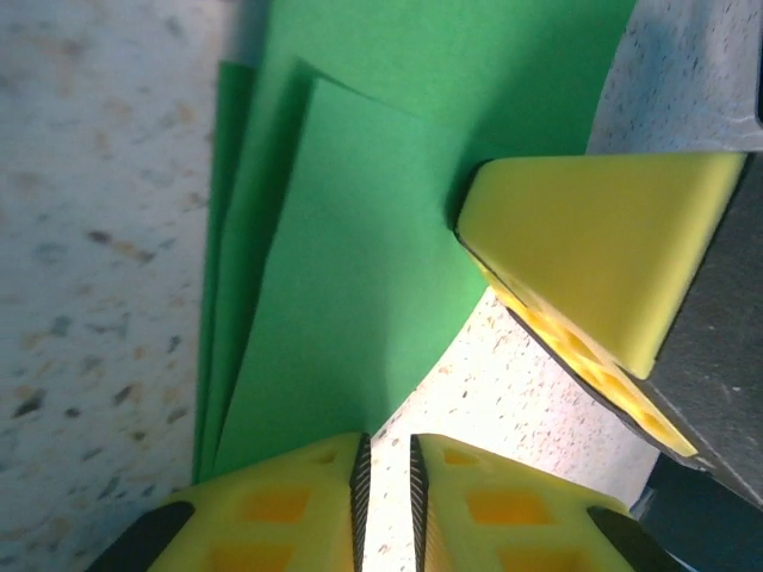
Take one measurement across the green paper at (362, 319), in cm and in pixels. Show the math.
Real size ≈ 5.8 cm
Edge pixels: (331, 435), (418, 119)
Apparent size = √((418 − 331)² + (435 − 119)²) = 328 px
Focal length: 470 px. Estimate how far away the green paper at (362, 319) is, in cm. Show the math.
Depth = focal length × real size ÷ apparent size = 470 × 5.8 ÷ 328 = 8.3 cm
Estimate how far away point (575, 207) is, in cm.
7.3
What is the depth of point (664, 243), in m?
0.066
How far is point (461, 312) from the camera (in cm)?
10.3
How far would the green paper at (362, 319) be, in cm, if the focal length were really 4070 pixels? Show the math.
Depth = focal length × real size ÷ apparent size = 4070 × 5.8 ÷ 328 = 72.0 cm
